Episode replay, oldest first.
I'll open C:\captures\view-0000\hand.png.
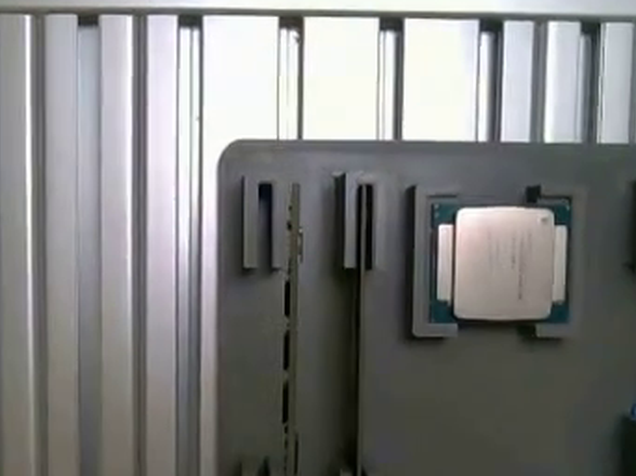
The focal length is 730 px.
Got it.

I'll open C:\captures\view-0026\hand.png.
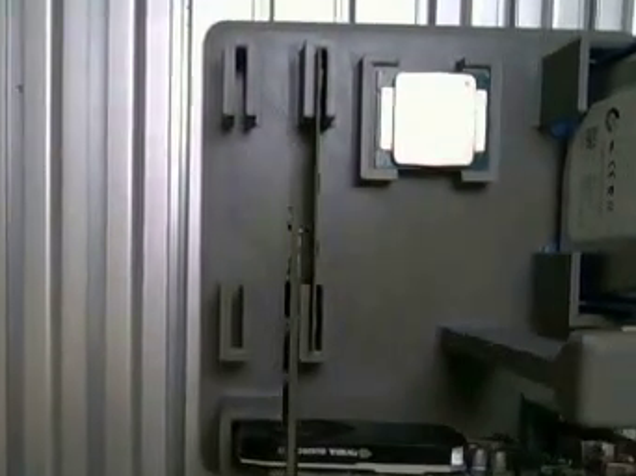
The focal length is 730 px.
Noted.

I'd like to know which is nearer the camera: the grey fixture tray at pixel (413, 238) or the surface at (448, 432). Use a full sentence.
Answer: For the grey fixture tray at pixel (413, 238) versus the surface at (448, 432), closer to the camera is the surface at (448, 432).
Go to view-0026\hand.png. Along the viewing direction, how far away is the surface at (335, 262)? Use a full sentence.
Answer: The range from the camera to the surface at (335, 262) is 354 millimetres.
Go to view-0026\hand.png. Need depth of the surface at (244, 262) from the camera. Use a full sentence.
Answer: Measured from the camera, the surface at (244, 262) is 349 millimetres away.
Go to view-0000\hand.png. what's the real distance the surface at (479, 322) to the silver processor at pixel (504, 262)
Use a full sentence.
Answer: The direct distance between the surface at (479, 322) and the silver processor at pixel (504, 262) works out to 26 millimetres.
